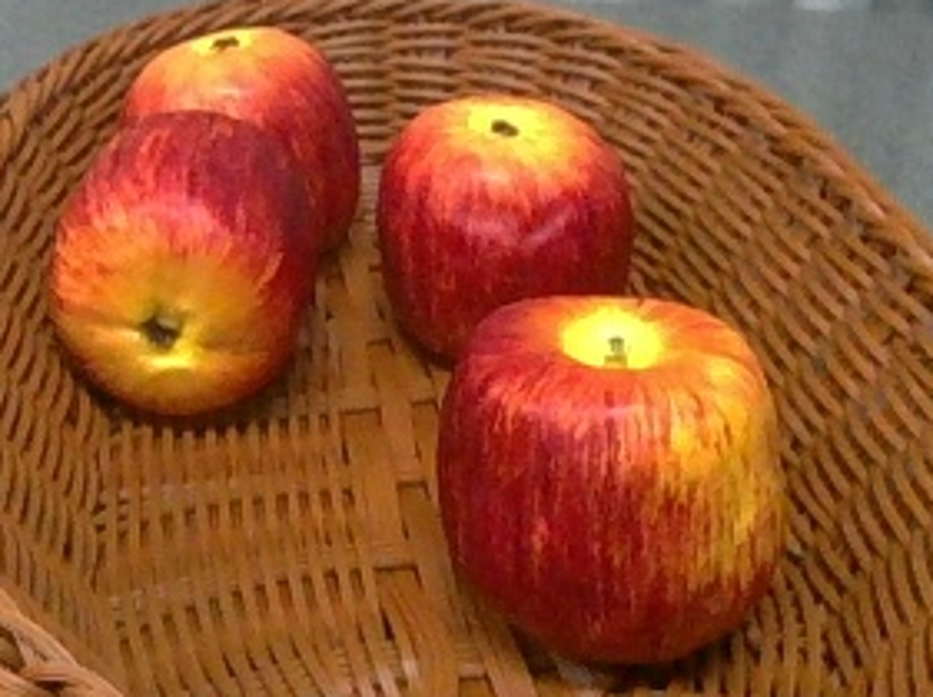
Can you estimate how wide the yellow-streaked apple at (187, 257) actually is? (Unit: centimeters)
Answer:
6.4 centimeters
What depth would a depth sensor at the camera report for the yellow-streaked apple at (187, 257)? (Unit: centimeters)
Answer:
30.6 centimeters
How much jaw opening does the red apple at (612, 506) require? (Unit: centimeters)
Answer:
6.4 centimeters
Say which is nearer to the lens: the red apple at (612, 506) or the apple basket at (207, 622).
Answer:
The red apple
